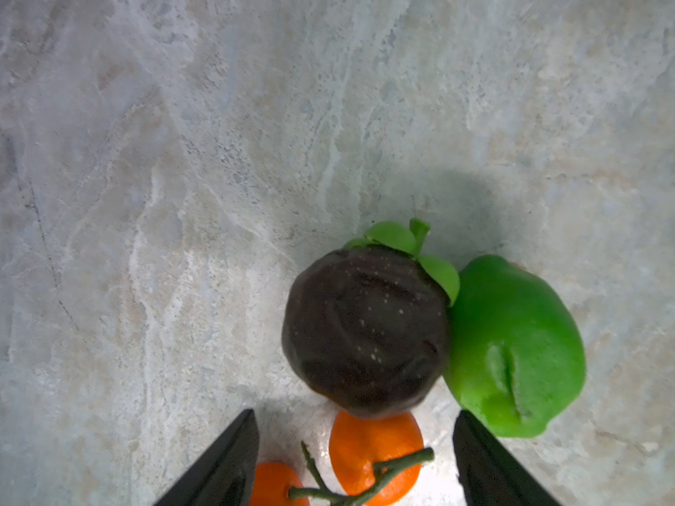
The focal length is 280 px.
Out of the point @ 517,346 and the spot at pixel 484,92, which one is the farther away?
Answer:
the spot at pixel 484,92
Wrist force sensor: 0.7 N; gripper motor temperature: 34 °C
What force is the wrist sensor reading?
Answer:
The wrist force sensor reads 0.7 N.
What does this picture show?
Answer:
A dark round fruit with green leaves sits beside a green pepper-like item and orange tomato-like fruits on a green stem, all on a grey marbled surface.
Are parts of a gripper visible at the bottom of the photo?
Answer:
Yes, they are.
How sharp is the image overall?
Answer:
Slightly soft and grainy
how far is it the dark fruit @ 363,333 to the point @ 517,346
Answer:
It comes to 2.1 inches.
